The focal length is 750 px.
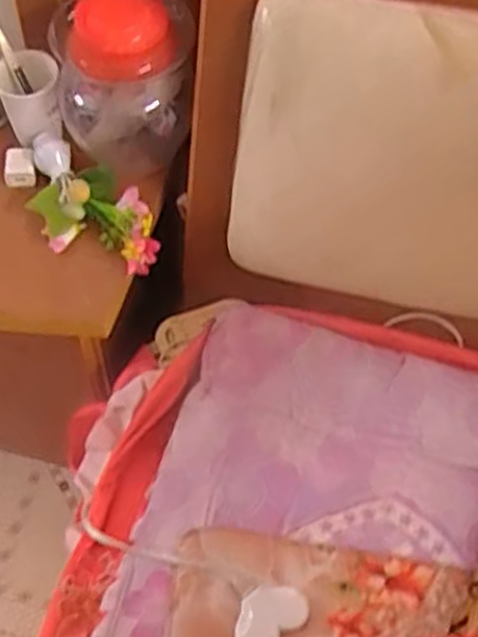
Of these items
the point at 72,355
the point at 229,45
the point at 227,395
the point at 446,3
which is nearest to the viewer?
the point at 446,3

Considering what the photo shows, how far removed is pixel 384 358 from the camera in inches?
34.67

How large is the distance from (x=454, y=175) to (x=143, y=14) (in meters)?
0.332

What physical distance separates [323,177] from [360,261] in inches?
4.04

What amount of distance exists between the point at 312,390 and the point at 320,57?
33.7cm

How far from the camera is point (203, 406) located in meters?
0.842

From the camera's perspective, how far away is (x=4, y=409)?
48.54 inches

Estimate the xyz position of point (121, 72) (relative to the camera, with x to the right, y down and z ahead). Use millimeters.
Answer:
(-114, -230, 759)

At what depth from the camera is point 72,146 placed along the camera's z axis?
88.2 centimetres

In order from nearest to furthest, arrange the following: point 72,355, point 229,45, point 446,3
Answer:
point 446,3 < point 229,45 < point 72,355

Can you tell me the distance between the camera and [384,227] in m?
0.807

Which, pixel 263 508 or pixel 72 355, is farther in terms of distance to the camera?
pixel 72 355

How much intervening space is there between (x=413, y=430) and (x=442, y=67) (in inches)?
14.10

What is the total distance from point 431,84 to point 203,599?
0.524m

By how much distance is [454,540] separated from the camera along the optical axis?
0.756m

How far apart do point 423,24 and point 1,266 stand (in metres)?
0.462

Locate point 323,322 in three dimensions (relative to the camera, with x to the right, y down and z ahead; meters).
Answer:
(0.095, 0.008, 0.882)

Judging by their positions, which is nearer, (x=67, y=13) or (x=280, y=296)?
(x=67, y=13)

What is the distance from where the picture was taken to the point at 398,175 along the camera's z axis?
2.520 ft

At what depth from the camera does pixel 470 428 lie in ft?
2.742

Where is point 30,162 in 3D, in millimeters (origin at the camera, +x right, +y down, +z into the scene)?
(-232, -168, 858)

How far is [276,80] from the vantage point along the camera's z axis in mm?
739

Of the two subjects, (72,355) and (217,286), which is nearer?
(217,286)
